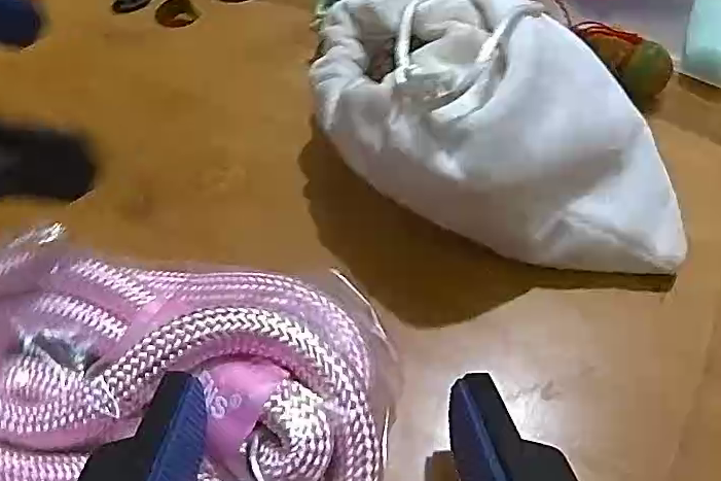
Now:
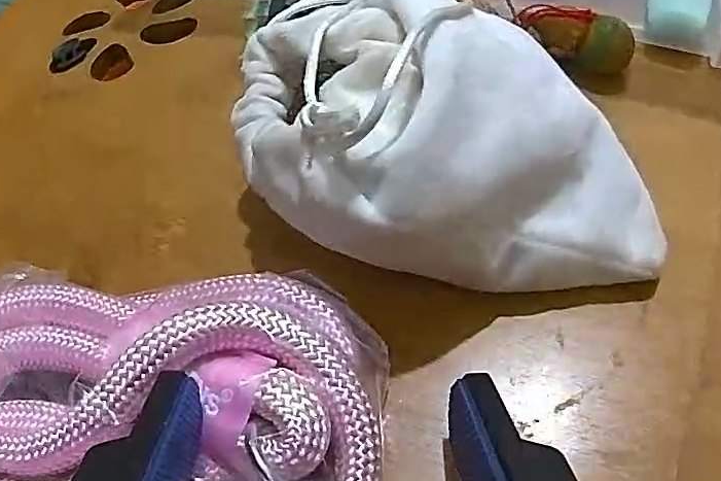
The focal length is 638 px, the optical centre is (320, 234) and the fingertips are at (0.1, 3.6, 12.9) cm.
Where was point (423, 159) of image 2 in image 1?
[501, 129]
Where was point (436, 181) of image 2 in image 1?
[509, 150]
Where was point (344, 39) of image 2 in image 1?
[431, 17]
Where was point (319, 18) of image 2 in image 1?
out of view
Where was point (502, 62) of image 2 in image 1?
[569, 60]
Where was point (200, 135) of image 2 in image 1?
[262, 90]
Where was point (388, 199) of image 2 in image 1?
[467, 158]
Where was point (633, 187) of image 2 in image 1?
[664, 191]
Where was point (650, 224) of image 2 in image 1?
[675, 226]
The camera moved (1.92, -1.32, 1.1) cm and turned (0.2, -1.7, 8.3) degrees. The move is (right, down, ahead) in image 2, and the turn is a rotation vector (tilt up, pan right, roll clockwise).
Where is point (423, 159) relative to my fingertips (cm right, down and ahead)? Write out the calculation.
Match in image 1: (501, 129)
Lens distortion: small
With the camera's turn undone = (501, 129) rotated by (-0.2, 1.7, -8.3) degrees = (504, 104)
Parallax in x = 504 - 423 = 81 px
Pixels from centre = 504 - 320 = 184 px
Depth = (focal length * move right - pixels from centre * move ahead) / parallax = (638 * 1.92 - 184 * 1.1) / 81 = (1224.96 - 202.4) / 81 = 1022.56 / 81 = 12.6 cm
Right of the camera = (x - centre x) * depth / focal length = (423 - 320) * 12.6 / 638 = 2.0 cm
Down from the camera = (y - centre y) * depth / focal length = (159 - 234) * 12.6 / 638 = -1.5 cm
Offset = (right, down, depth) - fingertips = (2.0, -1.5, 12.6) - (0.1, 3.6, 12.9) = (1.9, -5.1, -0.3) cm
Is that point where the fingertips would close? no
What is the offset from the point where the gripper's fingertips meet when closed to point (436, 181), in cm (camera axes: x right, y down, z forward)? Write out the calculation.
Match in image 1: (509, 150)
Lens distortion: small
With the camera's turn undone = (509, 150) rotated by (-0.2, 1.7, -8.3) degrees = (515, 124)
Parallax in x = 515 - 436 = 79 px
Pixels from centre = 515 - 320 = 195 px
Depth = (focal length * move right - pixels from centre * move ahead) / parallax = (638 * 1.92 - 195 * 1.1) / 79 = (1224.96 - 214.5) / 79 = 1010.46 / 79 = 12.8 cm
Right of the camera = (x - centre x) * depth / focal length = (436 - 320) * 12.8 / 638 = 2.3 cm
Down from the camera = (y - centre y) * depth / focal length = (181 - 234) * 12.8 / 638 = -1.1 cm
Offset = (right, down, depth) - fingertips = (2.3, -1.1, 12.8) - (0.1, 3.6, 12.9) = (2.2, -4.7, -0.1) cm
Is that point where the fingertips would close? no
